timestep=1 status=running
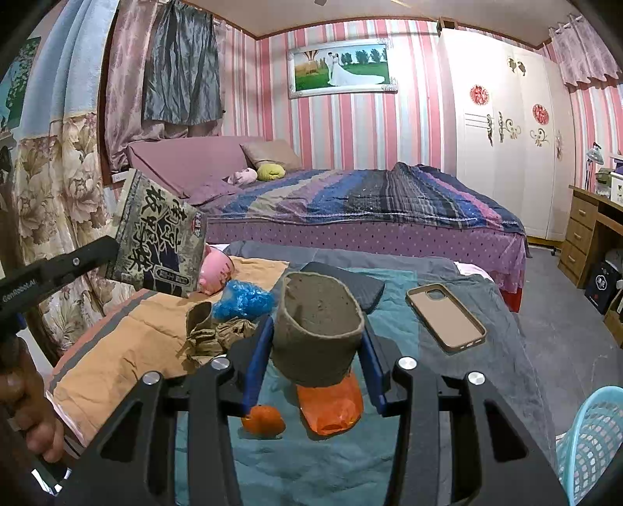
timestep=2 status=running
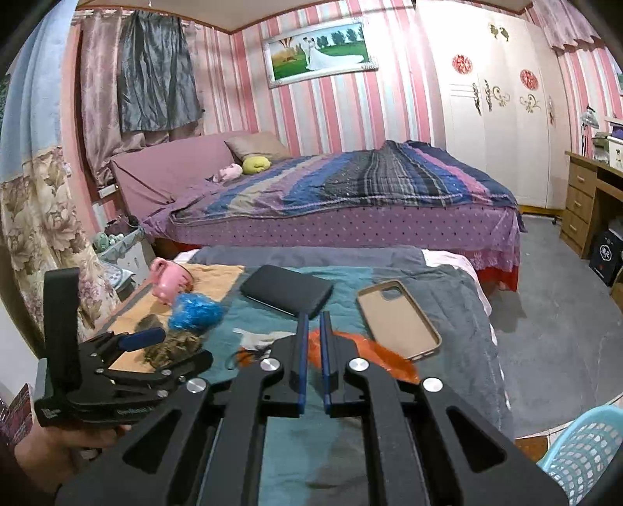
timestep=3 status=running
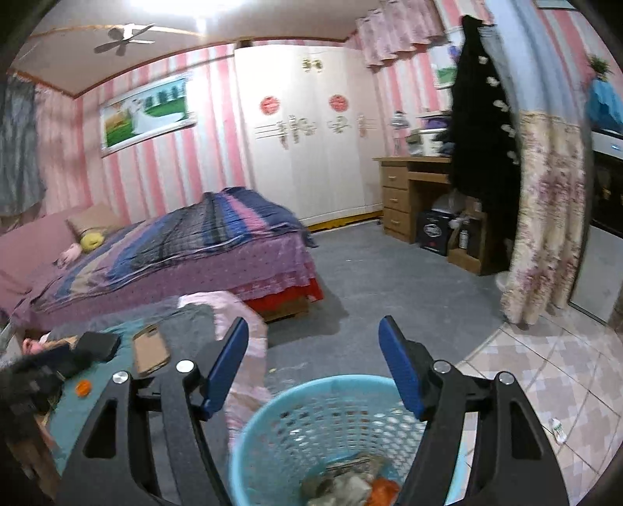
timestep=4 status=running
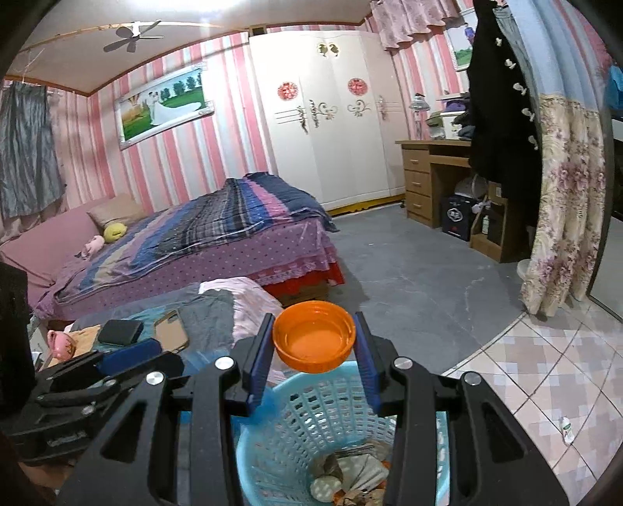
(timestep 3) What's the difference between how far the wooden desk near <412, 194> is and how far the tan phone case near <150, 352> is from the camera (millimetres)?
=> 1423 millimetres
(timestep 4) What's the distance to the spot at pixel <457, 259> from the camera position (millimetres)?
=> 1361 millimetres
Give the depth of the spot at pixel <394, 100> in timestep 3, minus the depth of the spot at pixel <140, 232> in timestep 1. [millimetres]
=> 2021 millimetres
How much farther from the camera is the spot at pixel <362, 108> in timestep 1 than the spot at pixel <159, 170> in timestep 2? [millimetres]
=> 818 millimetres
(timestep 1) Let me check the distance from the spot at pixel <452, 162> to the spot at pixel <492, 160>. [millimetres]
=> 475 millimetres
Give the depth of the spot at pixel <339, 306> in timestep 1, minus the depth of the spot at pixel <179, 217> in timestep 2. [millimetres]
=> -1103 millimetres
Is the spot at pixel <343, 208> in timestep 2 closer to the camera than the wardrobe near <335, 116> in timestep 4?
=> Yes
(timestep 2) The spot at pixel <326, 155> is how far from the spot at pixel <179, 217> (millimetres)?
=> 1647 millimetres
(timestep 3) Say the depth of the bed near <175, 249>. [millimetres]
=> 962 millimetres
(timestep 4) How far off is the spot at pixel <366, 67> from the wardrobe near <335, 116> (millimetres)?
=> 767 millimetres
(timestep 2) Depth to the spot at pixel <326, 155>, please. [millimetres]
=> 2327 millimetres
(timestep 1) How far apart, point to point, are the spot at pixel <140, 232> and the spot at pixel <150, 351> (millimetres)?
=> 216 millimetres
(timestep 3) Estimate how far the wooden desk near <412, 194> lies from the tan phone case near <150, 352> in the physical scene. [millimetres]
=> 1937 millimetres
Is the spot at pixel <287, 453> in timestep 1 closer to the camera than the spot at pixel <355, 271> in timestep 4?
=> Yes
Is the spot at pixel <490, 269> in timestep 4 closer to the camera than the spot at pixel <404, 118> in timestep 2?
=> Yes
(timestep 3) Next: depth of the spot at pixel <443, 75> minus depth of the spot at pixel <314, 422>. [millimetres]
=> 1159 millimetres
